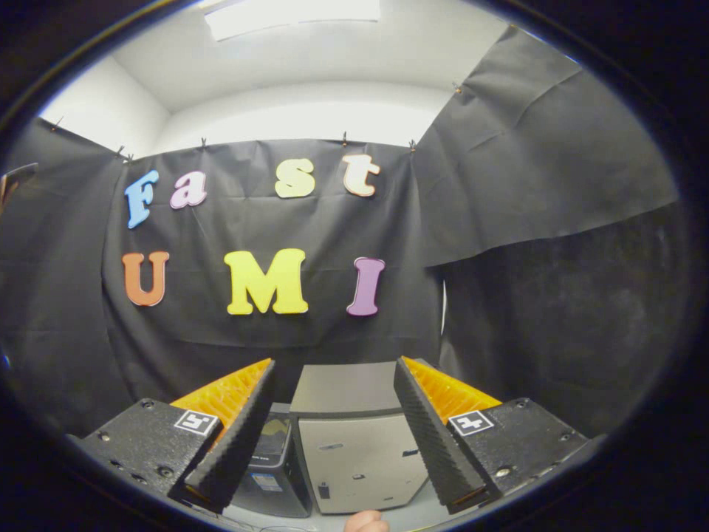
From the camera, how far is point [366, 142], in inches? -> 45.4
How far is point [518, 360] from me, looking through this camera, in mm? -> 556
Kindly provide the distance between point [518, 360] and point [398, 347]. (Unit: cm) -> 58.9
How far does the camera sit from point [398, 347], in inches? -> 41.0
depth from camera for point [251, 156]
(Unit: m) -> 1.018
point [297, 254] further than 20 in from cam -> yep
